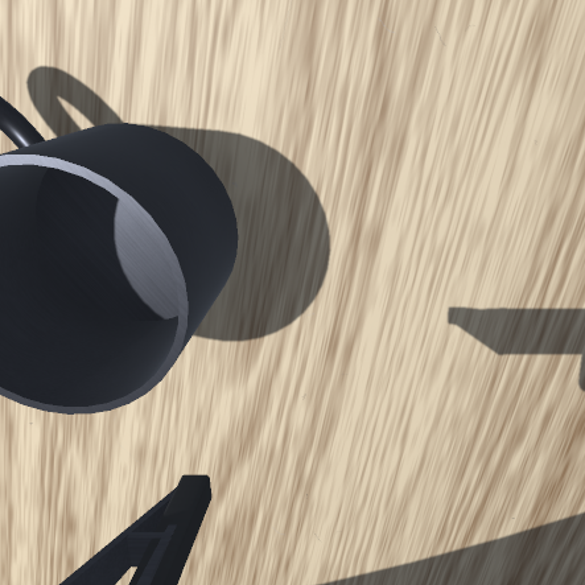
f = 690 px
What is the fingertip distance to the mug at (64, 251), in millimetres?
212 millimetres
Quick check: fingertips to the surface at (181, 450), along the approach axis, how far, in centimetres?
15.6 centimetres
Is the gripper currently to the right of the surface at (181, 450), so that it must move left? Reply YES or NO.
YES
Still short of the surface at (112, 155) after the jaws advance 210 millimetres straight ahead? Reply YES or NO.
NO
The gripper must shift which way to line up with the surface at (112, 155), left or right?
left
